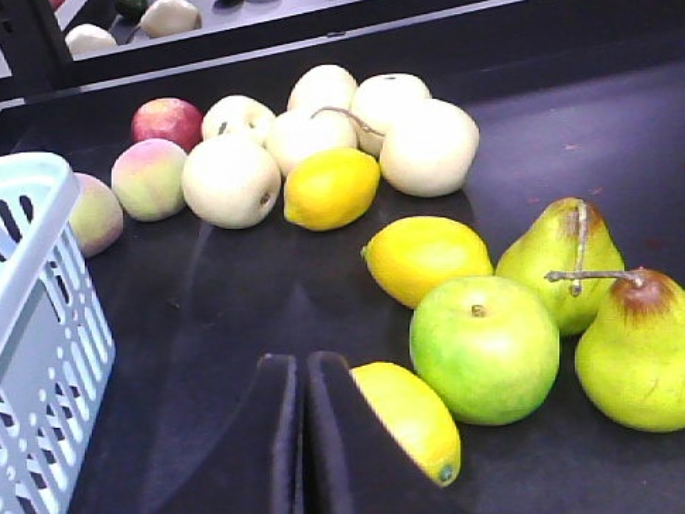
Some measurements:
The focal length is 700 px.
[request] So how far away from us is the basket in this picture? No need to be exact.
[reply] about 0.32 metres
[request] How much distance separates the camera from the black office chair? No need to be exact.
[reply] I don't see a black office chair.
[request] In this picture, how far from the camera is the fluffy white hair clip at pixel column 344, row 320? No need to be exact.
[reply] The camera can't see the fluffy white hair clip from here.
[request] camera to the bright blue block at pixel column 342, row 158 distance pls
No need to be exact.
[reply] I don't see the bright blue block anywhere in the frame.
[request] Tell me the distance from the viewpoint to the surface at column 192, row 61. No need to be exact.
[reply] about 0.88 metres
